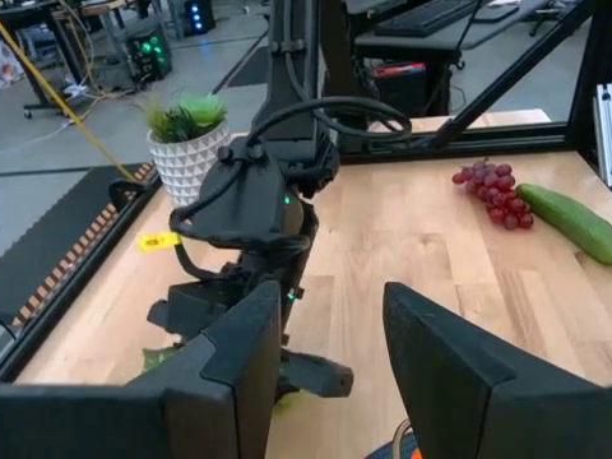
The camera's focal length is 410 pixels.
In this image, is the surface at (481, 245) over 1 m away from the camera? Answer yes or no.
No
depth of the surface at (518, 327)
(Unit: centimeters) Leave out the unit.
42
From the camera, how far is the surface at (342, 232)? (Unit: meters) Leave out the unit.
0.59
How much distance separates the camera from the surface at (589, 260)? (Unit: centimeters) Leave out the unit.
48
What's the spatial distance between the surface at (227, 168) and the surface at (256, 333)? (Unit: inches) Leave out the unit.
9
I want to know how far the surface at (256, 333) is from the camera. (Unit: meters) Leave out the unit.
0.08
